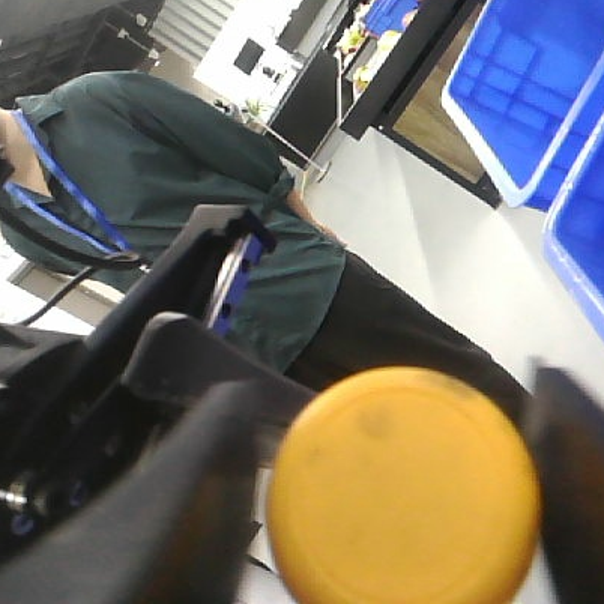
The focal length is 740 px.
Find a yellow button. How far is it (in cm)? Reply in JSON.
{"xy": [406, 499], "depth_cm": 9.7}
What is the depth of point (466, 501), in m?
0.096
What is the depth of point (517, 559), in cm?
9.4
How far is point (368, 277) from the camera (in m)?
1.277
